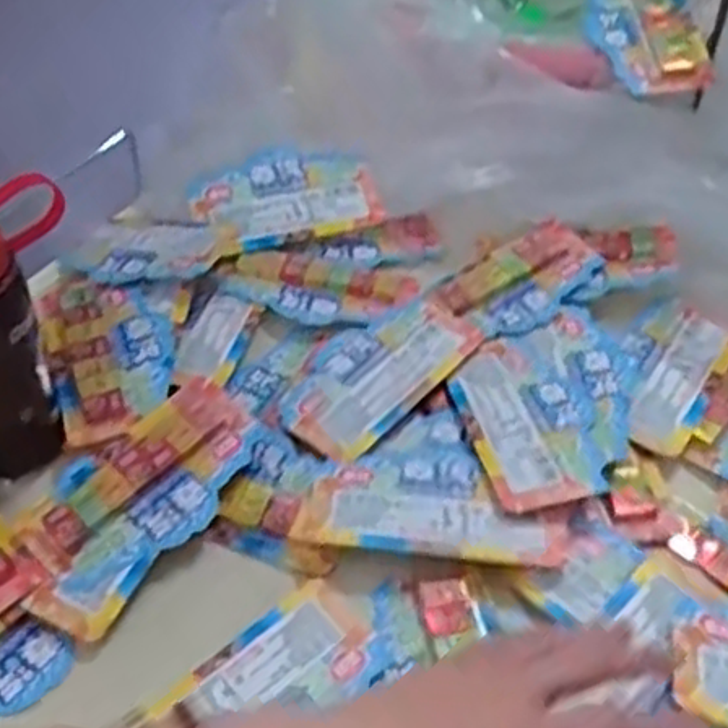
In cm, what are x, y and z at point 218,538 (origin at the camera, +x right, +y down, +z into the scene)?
(-8.5, 10.1, 56.5)

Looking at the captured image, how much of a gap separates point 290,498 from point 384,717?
0.213 metres

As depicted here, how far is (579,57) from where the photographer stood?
71.8 cm

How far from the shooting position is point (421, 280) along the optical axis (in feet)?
2.347

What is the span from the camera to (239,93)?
0.767 metres

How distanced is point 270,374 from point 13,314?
0.195 m

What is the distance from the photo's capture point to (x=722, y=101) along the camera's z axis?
2.318ft

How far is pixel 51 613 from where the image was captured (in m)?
0.528

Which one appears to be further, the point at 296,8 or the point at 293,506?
the point at 296,8

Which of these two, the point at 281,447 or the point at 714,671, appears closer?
the point at 714,671

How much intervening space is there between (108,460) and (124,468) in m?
0.013

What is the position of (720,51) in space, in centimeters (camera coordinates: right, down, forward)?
(25.5, -22.4, 69.8)

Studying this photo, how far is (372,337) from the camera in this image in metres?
0.663

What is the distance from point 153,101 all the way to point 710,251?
0.419 meters

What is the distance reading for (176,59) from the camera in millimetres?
683

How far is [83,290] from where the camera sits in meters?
0.660

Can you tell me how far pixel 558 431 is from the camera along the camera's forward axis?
59.8cm

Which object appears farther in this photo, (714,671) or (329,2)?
(329,2)

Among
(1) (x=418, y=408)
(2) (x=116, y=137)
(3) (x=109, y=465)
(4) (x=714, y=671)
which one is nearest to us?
(4) (x=714, y=671)

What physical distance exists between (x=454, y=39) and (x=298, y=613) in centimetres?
43.2

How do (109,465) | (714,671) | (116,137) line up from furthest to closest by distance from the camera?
(116,137), (109,465), (714,671)

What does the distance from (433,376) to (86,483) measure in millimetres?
228

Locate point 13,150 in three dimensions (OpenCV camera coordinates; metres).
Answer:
(-0.228, -0.139, 0.618)
